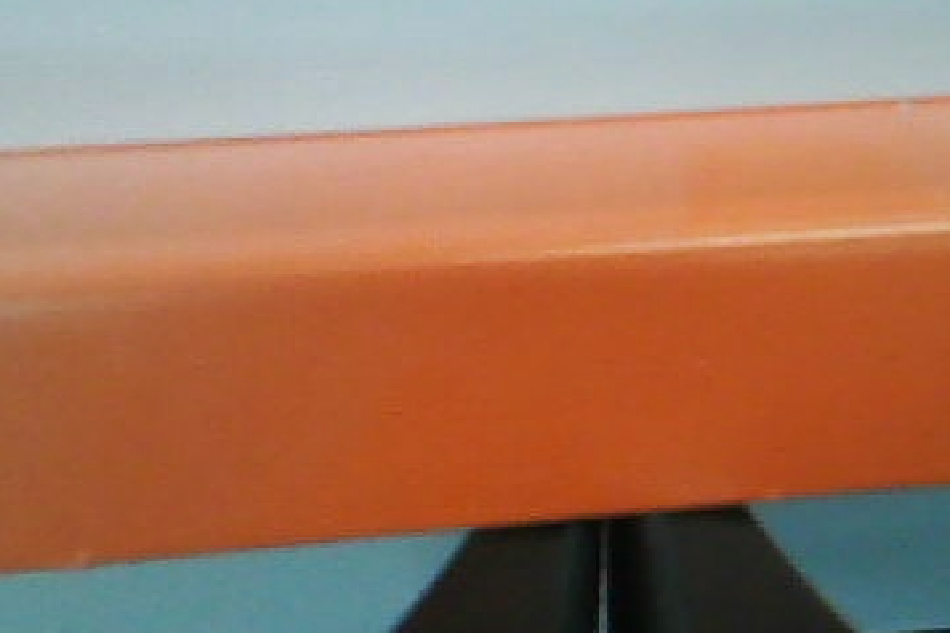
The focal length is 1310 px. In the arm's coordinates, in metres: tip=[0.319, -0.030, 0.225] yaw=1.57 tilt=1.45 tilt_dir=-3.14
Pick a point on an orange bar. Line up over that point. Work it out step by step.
Orange bar: at (637, 341)
Going straight down, the gripper lands at: (608, 475)
Gap right in the image ~ 0.001 m
Gap up in the image ~ -0.020 m (as if seen from straight overhead; perspective puts the point's pixel above the landing spot)
Image right, in the arm's axes = (cos(yaw), sin(yaw)) = (cos(1.57), sin(1.57)) = (0.001, 1.000)
Image up, in the arm's axes = (-sin(yaw), cos(yaw)) = (-1.000, 0.001)
Move = gap right * image right + gap up * image up = 0.001 * (0.001, 1.000) + (-0.020) * (-1.000, 0.001) = (0.020, 0.001) m
Goal = tip + move = (0.319, -0.030) + (0.020, 0.001) = (0.339, -0.029) m
Distance to move = sqrt(0.020**2 + 0.001**2) = 0.02002 m
Already lined up (within 0.02 m)? 0.02002 >= 0.02, so no
